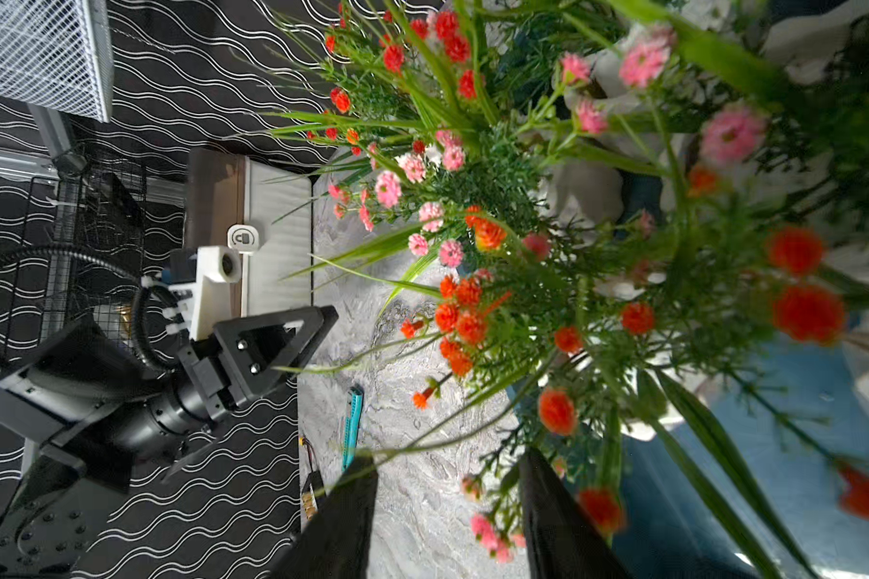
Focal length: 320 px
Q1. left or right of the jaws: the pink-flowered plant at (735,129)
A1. right

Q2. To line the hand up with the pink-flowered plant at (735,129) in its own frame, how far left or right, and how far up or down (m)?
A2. 0.063 right and 0.084 up

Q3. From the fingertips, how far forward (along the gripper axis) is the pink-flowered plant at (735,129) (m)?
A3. 0.017

